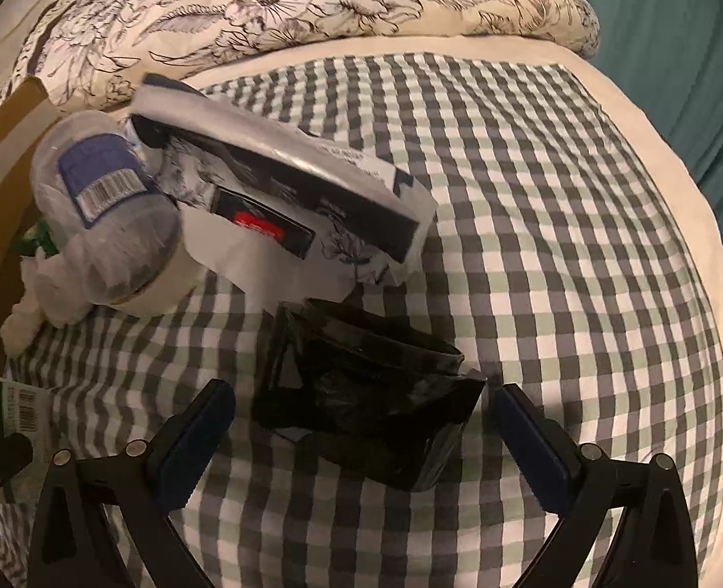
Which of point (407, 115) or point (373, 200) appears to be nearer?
point (373, 200)

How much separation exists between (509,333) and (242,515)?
0.136m

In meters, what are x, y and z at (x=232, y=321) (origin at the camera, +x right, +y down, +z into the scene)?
(-0.060, 0.013, 0.136)

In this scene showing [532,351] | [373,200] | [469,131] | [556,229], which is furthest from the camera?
[469,131]

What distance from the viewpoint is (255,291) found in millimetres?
138

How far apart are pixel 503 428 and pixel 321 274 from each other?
0.094 metres

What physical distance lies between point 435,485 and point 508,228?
122 mm

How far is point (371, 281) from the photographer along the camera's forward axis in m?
0.127

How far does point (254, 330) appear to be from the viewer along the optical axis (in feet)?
0.436

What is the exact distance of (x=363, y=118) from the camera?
18.9 centimetres

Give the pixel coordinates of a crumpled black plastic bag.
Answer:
[370, 398]

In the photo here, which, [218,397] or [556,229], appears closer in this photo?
[218,397]

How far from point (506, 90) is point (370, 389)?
25.7cm

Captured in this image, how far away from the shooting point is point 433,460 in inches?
3.53

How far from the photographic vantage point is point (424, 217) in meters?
0.095

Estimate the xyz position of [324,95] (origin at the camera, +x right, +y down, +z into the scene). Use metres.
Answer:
(-0.029, -0.156, 0.208)

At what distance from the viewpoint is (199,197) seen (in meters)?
0.121

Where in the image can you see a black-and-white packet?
(285,197)

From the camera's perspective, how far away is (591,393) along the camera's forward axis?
104 mm
